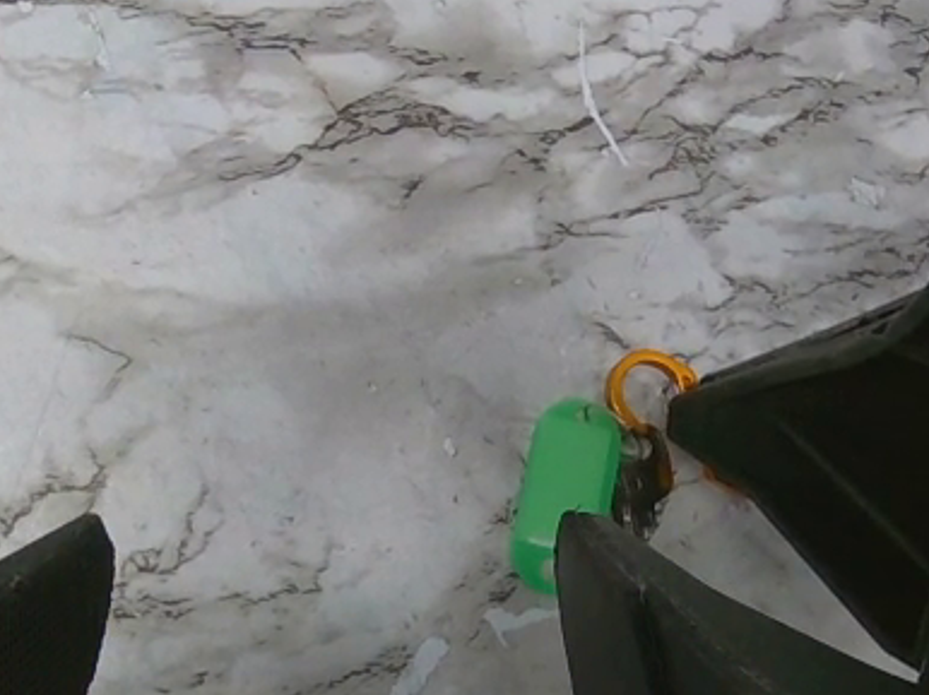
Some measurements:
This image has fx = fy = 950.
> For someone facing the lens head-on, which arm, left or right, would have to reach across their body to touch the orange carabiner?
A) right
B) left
A
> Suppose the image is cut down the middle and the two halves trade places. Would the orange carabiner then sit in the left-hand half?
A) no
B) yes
B
